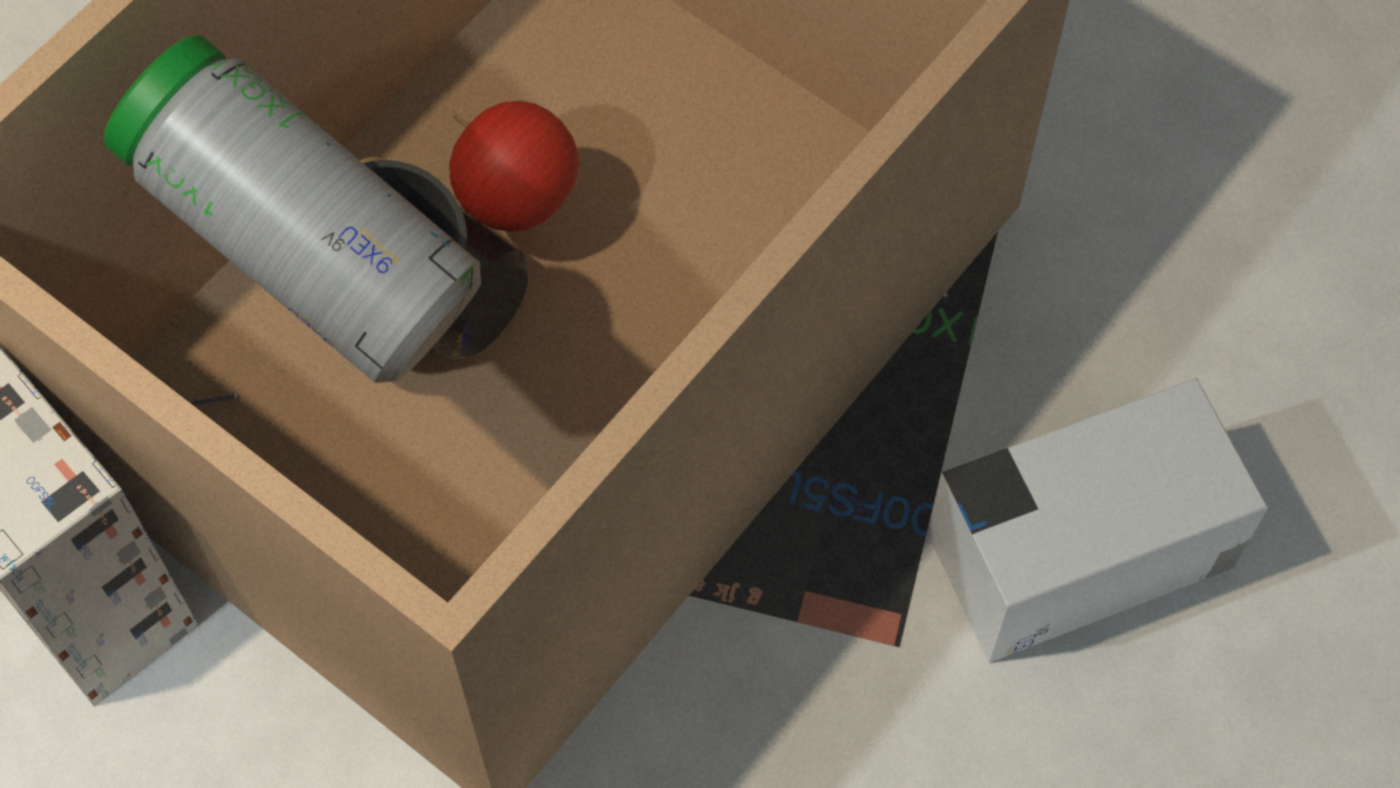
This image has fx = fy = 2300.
point 826,496 distance to camera (cm): 109
point 642,320 ↔ the box seen at 1093,518 distance (cm): 25
the box seen at 1093,518 depth estimate (cm): 100
viewer distance to the jar seen at 292,208 (cm): 90
